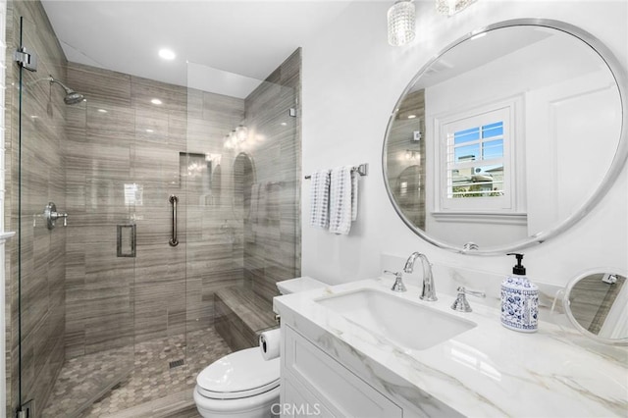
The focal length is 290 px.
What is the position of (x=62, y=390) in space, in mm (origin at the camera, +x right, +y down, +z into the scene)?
(-1554, 1118, 1771)

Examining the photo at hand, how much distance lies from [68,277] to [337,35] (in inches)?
99.1

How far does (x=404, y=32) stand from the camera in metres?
1.24

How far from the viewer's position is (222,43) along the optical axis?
6.96ft

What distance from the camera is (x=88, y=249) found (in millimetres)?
2182

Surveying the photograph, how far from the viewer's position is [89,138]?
218cm

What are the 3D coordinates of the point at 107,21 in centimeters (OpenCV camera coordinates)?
(-135, -123, 188)

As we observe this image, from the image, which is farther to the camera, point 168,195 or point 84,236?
point 168,195

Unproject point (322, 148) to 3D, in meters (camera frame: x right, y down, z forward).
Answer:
(0.06, -0.41, 1.94)

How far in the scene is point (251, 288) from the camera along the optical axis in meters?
2.18

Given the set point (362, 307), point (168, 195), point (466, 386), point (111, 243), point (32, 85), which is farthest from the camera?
point (168, 195)

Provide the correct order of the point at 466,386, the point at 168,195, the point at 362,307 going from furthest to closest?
the point at 168,195 → the point at 362,307 → the point at 466,386

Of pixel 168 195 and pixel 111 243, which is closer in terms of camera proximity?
pixel 111 243

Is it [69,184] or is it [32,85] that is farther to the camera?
[69,184]

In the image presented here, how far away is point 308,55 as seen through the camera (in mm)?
2092

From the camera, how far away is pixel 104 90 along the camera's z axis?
8.09ft

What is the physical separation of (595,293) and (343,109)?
4.62 feet

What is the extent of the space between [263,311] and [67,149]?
1790 millimetres

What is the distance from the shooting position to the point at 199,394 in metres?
1.37

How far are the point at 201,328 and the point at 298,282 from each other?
81 centimetres

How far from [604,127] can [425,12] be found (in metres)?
0.87

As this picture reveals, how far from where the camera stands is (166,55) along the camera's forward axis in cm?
229

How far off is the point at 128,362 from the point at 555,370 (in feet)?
8.66
